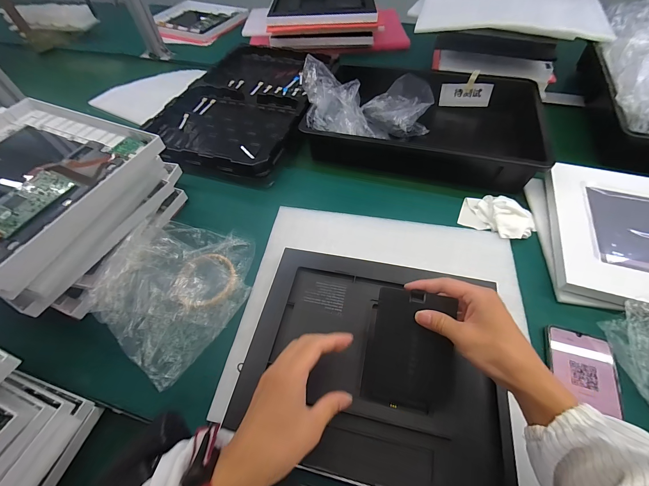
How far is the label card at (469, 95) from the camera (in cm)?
65.9
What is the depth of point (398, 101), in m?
0.565
